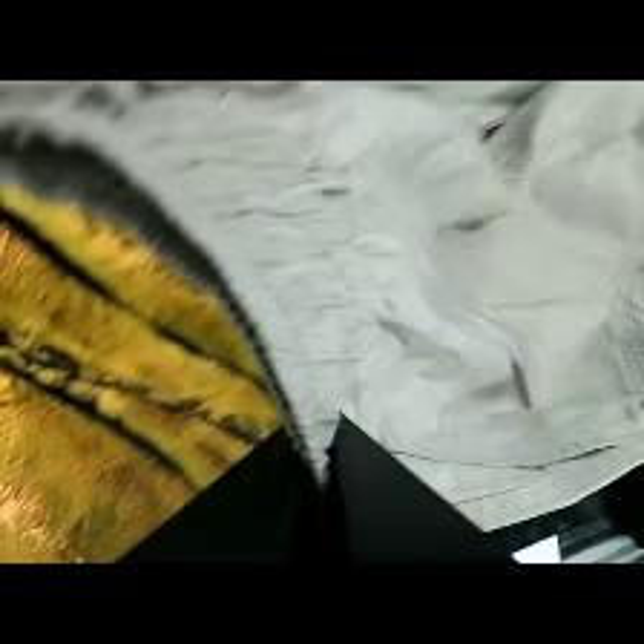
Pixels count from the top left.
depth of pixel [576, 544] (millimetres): 606
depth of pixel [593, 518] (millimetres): 621
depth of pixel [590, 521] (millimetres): 618
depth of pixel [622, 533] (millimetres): 648
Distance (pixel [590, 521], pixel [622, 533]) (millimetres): 55
